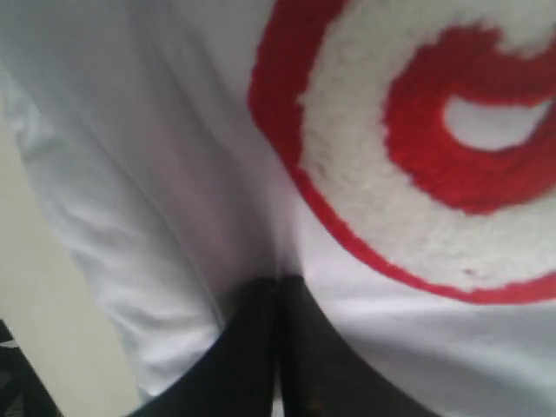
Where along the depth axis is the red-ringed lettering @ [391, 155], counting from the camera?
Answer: 0.106 metres
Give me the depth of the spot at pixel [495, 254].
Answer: 0.107 metres
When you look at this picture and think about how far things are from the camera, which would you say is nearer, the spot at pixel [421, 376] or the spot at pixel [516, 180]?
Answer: the spot at pixel [516, 180]
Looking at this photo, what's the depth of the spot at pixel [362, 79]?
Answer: 0.103 metres
